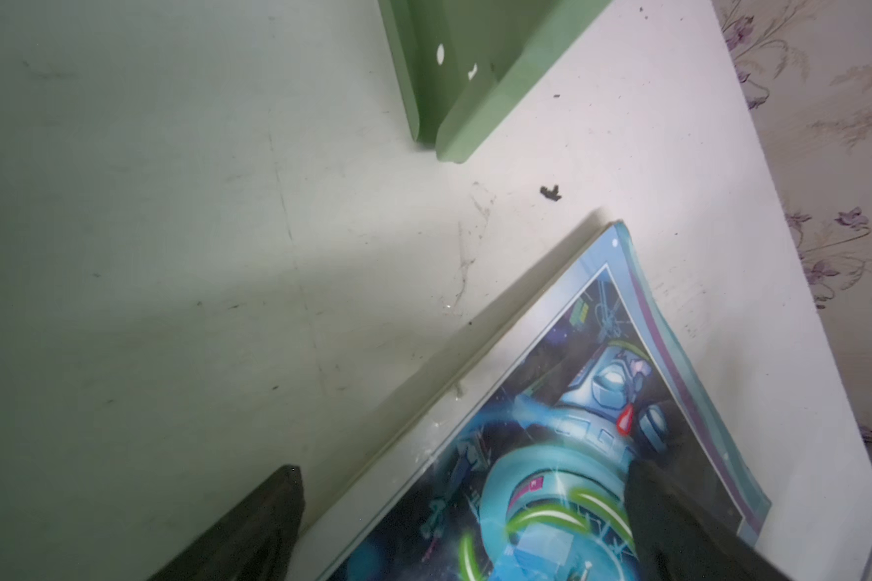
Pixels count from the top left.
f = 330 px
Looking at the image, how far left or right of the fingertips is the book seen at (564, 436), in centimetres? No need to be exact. The side offset from the fingertips to the book seen at (564, 436) works out to 4 cm right.
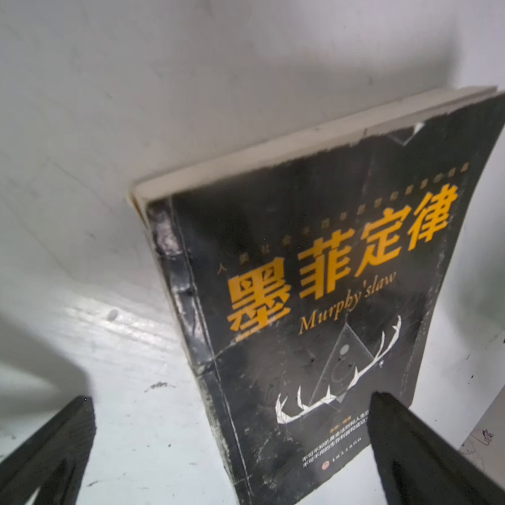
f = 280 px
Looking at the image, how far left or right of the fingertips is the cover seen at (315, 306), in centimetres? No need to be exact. The side offset from the fingertips to the cover seen at (315, 306) works out to 3 cm right.
